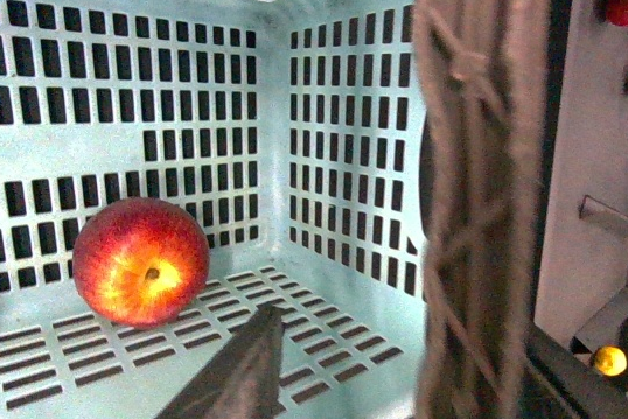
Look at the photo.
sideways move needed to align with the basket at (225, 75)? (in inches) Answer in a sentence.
The TCP must translate sideways to align with the basket at (225, 75), by 3.7 in to the left.
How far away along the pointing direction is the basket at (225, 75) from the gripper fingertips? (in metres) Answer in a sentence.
Measured along the approach axis, the fingertips are short of the basket at (225, 75) by 0.269 m.
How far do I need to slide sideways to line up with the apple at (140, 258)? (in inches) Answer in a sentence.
Measured sideways from the fingers, the position of the apple at (140, 258) is 5.0 in to the left.
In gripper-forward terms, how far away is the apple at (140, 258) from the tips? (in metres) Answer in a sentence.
Along the gripper's pointing direction, the apple at (140, 258) lies ahead of the fingertips by 0.144 m.
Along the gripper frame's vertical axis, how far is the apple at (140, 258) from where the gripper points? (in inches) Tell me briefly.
Move the gripper 3.4 in down.
